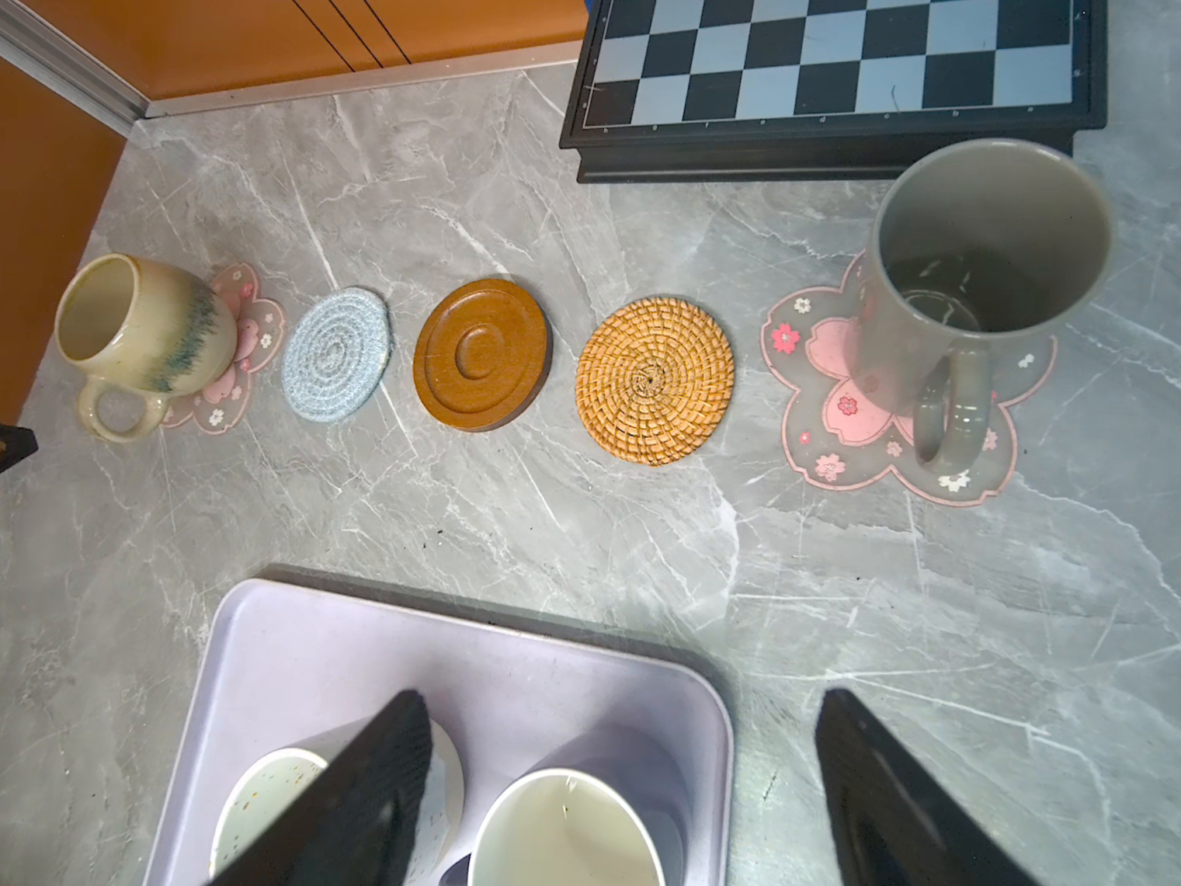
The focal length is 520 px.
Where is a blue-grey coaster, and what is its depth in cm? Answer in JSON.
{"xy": [336, 356], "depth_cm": 42.7}
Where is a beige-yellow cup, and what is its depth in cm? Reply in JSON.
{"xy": [144, 326], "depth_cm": 38.5}
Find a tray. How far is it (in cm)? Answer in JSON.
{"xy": [310, 656], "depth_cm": 37.1}
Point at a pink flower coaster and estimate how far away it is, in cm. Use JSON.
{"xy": [849, 443], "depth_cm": 30.3}
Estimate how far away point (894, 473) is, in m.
0.292
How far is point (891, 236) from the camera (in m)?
0.234
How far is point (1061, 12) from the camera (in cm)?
29.2
